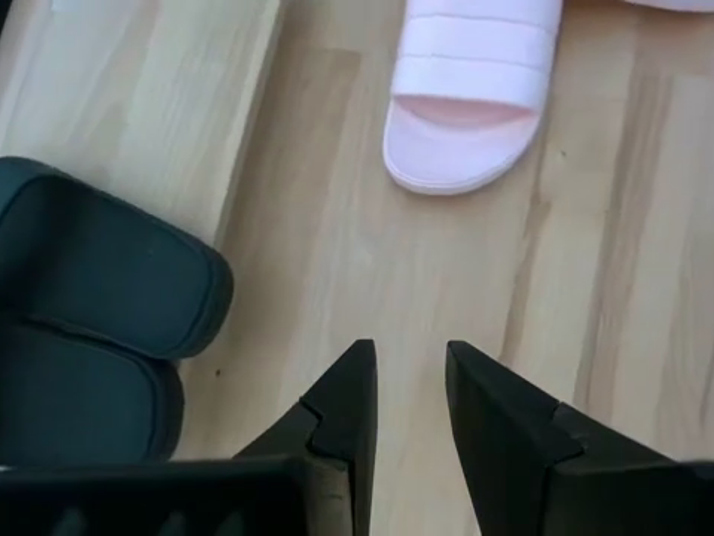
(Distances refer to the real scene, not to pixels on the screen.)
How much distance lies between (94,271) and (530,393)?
0.962 feet

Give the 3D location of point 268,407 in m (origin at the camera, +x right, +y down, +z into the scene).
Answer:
(-0.061, 0.097, 0.335)

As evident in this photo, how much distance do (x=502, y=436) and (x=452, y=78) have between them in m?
0.267

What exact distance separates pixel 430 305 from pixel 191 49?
24.6 centimetres

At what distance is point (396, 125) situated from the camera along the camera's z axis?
32.4 cm

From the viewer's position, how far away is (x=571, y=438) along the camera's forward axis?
6.2 centimetres

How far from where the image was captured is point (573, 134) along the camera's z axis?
0.324 meters

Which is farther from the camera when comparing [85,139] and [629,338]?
[85,139]

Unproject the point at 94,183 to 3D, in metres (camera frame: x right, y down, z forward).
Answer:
(-0.186, -0.059, 0.344)

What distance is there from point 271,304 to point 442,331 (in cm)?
12.3

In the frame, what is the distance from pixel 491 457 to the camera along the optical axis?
0.077m

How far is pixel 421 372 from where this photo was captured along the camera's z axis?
31.5cm

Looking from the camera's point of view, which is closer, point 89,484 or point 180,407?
point 89,484

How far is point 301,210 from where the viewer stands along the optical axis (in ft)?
1.165

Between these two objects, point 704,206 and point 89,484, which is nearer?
point 89,484

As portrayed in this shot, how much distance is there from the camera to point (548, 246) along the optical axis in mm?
312

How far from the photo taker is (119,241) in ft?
0.986
